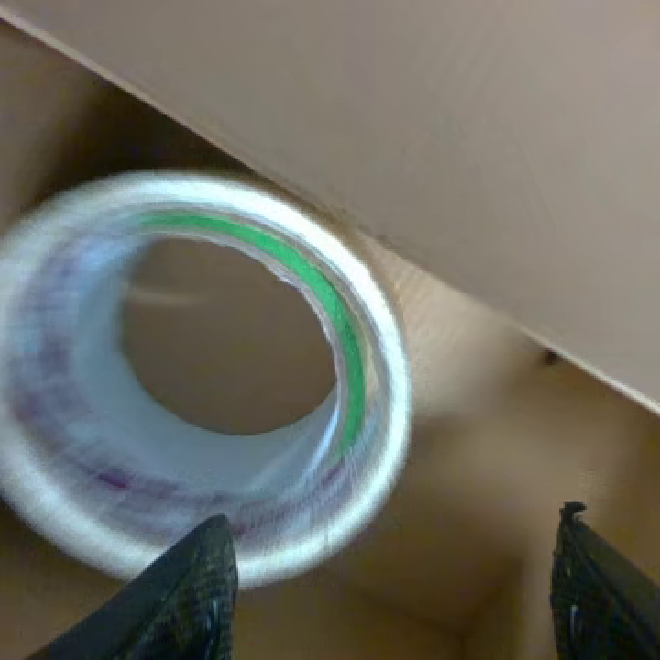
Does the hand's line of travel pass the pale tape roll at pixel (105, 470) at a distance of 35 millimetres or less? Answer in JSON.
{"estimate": false}
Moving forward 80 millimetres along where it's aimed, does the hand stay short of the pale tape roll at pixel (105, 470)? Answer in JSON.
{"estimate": false}
